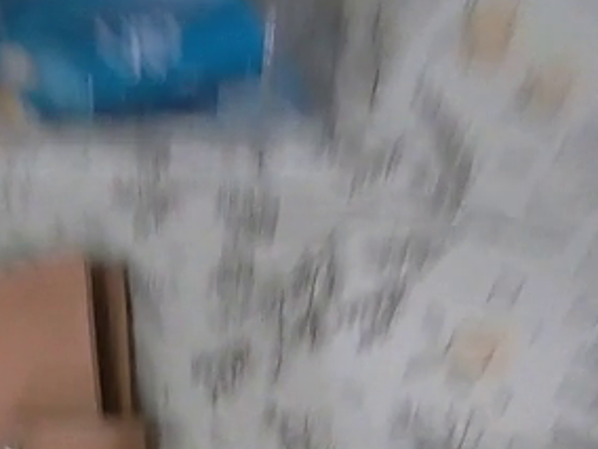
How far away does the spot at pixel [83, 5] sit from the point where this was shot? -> 17.7 cm
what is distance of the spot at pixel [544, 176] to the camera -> 17.3 cm
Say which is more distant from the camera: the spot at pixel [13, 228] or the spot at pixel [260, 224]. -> The spot at pixel [13, 228]
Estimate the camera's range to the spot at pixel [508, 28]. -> 18.0 cm
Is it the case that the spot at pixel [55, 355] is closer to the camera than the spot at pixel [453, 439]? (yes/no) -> No
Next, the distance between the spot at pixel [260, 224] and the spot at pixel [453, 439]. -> 6.6 cm
